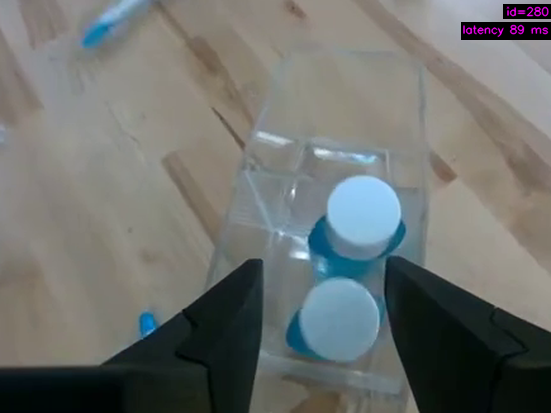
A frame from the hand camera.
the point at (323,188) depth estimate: 23 cm
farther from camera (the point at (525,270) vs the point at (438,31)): The point at (438,31)
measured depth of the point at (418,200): 22 cm
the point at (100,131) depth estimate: 26 cm
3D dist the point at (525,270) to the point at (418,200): 6 cm
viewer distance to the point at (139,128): 26 cm
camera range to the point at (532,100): 23 cm
